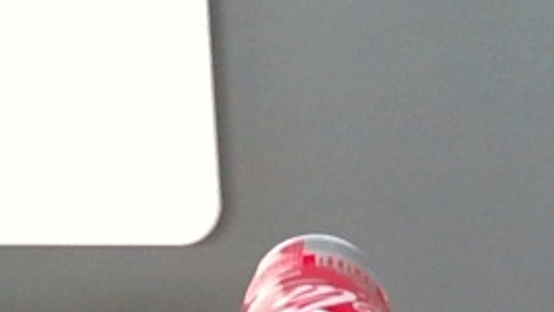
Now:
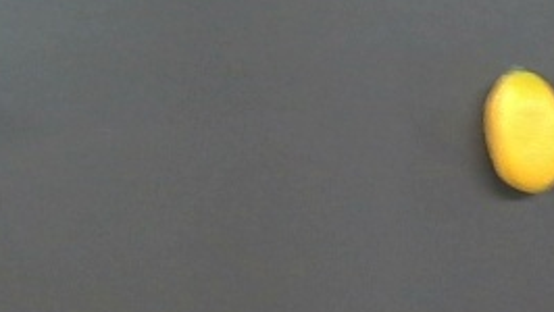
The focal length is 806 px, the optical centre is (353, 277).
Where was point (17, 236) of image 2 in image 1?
[362, 244]
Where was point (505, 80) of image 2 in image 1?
out of view
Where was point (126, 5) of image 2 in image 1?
[516, 37]
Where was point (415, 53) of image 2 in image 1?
out of view
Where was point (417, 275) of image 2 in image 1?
out of view
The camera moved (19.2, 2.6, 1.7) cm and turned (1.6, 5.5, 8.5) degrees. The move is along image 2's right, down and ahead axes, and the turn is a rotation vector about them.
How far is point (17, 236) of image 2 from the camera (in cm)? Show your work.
Same point in image 1: (362, 244)
Lens distortion: small
Without the rotation = (362, 244) rotated by (-1.6, -5.5, -8.5) degrees = (281, 271)
Parallax in x = 281 − 17 = 264 px
Pixels from centre = 281 − 353 = -72 px
Depth = (focal length × move right − pixels from centre × move ahead) / parallax = (806 × 19.2 − (-72) × 1.7) / 264 = (15475.2 − (-122.4)) / 264 = 15597.6 / 264 = 59.1 cm
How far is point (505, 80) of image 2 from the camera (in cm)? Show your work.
Same point in image 1: out of view, so can't triangulate
Depth ≈ 55.4 cm
